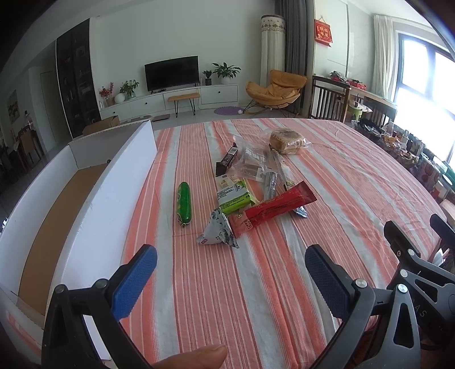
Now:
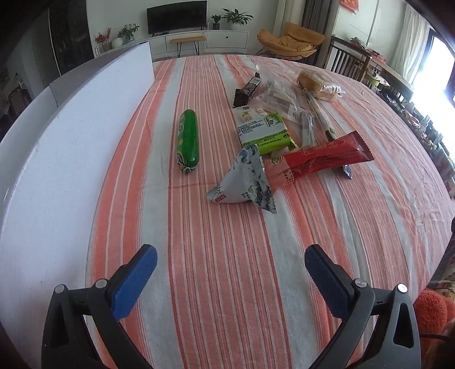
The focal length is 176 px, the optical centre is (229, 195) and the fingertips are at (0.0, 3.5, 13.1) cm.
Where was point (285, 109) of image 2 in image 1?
[253, 172]
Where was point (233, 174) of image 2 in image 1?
[209, 226]
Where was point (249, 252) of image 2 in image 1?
[223, 273]
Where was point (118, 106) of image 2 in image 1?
[134, 179]
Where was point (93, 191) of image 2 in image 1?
[122, 238]
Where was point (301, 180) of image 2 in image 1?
[261, 225]
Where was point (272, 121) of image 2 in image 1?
[239, 187]
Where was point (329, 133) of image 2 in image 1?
[285, 186]
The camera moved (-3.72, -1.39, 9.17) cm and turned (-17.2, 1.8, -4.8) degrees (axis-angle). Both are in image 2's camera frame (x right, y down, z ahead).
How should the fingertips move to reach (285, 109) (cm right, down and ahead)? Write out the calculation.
Match in image 1: (253, 172)
Lens distortion: too large to triangulate
Depth by eye ~ 23.2 cm
Right of the camera ~ 8.3 cm
Down from the camera ~ -13.0 cm
Offset = (right, down, depth) - fingertips = (8.3, -13.0, 23.2) - (0.0, 3.5, 13.1) = (8.3, -16.5, 10.1) cm
Between the fingers? no
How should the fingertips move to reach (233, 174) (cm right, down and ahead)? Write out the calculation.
Match in image 1: (209, 226)
Lens distortion: small
With the camera's turn undone = (209, 226) rotated by (17.2, -1.8, 4.8) degrees = (203, 171)
Disparity in x = 203 - 233 = -30 px
Pixels from centre = 203 - 229 = -26 px
Depth = (focal length * move right - pixels from centre * move ahead) / disparity = (176 * (-3.72) - (-26) * 9.17) / (-30) = (-654.72 - (-238.42)) / (-30) = -416.3 / (-30) = 13.9 cm
Right of the camera = (x - centre x) * depth / focal length = (233 - 229) * 13.9 / 176 = 0.3 cm
Down from the camera = (y - centre y) * depth / focal length = (174 - 195) * 13.9 / 176 = -1.7 cm
Offset = (right, down, depth) - fingertips = (0.3, -1.7, 13.9) - (0.0, 3.5, 13.1) = (0.3, -5.2, 0.8) cm
Between the fingers? no
